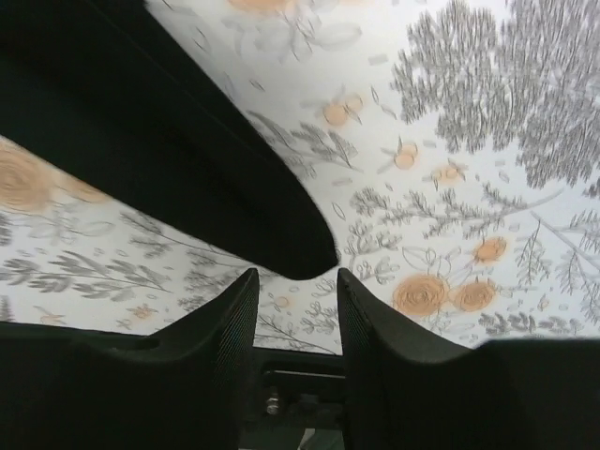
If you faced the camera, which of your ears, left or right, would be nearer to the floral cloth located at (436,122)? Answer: left
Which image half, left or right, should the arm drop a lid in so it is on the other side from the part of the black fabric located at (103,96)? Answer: right
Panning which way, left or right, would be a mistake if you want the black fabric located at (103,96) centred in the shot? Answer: right
